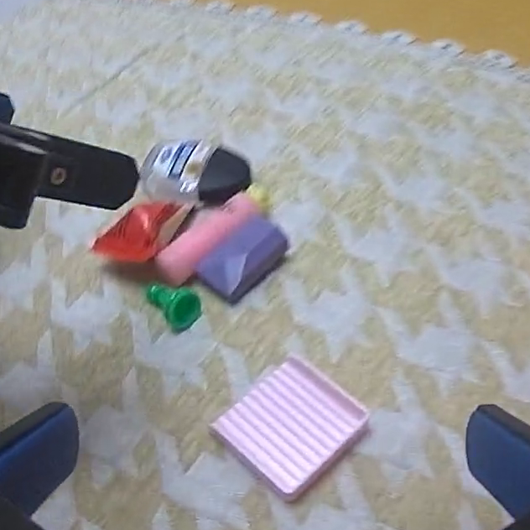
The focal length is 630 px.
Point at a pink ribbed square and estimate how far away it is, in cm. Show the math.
Position in the image: (288, 429)
Edges: (248, 467), (336, 383)
Span in the image = √((336 − 248)² + (467 − 383)²) = 122 px
Real span ≈ 4.4 cm
Depth = focal length × real span / span in the image = 630 × 4.4 / 122 = 22.7 cm
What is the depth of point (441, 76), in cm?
36.9
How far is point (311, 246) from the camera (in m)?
0.280
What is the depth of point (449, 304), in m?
0.254
